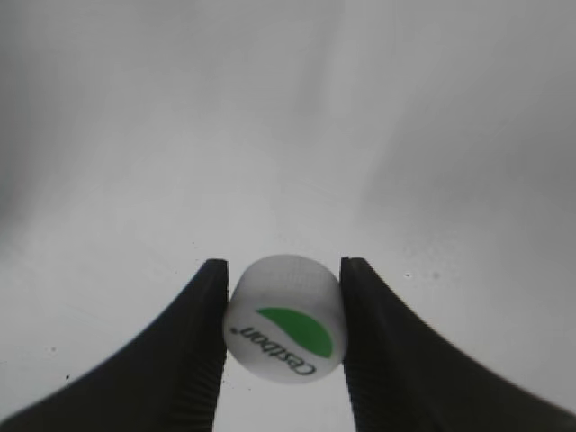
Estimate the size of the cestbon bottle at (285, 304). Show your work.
True span ≈ 2.9 cm
Edges: (285, 255), (285, 382)
Apparent span = 382 − 255 = 127 px
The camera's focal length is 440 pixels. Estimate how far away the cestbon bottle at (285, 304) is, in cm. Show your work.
Depth = focal length × true span / apparent span = 440 × 2.9 / 127 = 10.0 cm
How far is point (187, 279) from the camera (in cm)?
16.4
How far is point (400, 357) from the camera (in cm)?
7.4
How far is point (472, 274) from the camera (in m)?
0.146
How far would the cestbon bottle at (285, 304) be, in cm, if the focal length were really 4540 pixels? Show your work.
Depth = focal length × true span / apparent span = 4540 × 2.9 / 127 = 103.7 cm
